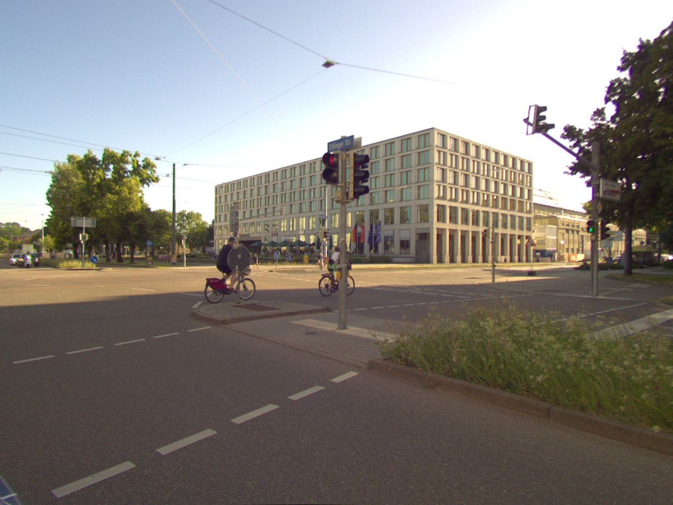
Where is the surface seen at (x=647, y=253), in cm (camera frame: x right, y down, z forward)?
(3968, 9, 5665)

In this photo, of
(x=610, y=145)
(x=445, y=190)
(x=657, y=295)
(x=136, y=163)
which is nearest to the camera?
(x=657, y=295)

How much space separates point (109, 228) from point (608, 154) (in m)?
55.1

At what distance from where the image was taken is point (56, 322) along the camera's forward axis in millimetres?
8475

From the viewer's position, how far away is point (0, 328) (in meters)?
7.95

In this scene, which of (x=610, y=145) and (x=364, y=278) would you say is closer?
(x=610, y=145)

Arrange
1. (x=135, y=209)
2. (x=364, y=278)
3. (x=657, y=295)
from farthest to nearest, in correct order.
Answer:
(x=135, y=209)
(x=364, y=278)
(x=657, y=295)

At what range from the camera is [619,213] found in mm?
22170

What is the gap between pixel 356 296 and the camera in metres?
15.6

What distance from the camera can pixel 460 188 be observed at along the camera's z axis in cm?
7907

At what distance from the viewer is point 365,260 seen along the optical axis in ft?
221

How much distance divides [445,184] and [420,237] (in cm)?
1002

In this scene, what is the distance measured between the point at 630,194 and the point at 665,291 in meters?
4.69

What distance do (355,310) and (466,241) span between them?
242 feet

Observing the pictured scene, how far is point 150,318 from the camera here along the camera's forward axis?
9134 millimetres

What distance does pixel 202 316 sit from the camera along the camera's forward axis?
868cm

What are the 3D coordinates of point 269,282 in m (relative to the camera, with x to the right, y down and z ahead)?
(-3.52, 1.51, 21.87)

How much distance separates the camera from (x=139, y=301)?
40.0 ft

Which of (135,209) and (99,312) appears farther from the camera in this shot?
(135,209)

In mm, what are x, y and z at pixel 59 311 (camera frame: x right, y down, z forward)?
(-6956, 1436, 10073)

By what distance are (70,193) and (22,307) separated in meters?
76.7

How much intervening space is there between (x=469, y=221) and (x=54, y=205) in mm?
77274

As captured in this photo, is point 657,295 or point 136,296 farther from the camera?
point 657,295
